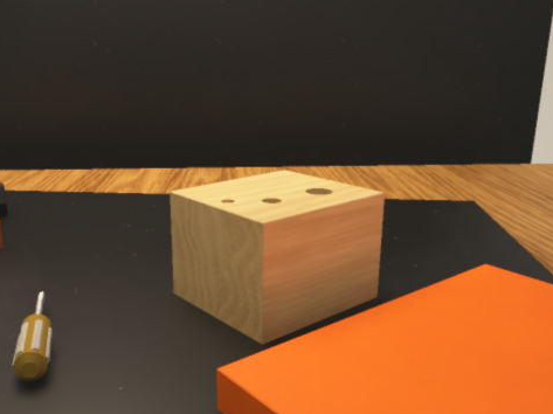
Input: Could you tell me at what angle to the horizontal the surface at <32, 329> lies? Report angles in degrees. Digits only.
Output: 7
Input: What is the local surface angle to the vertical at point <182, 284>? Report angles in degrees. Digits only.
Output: 0
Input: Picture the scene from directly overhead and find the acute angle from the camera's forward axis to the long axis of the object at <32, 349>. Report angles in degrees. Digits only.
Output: 18
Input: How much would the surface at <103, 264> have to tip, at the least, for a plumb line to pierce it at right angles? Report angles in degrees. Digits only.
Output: 0
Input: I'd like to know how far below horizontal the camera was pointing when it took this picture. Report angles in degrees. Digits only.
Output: 15
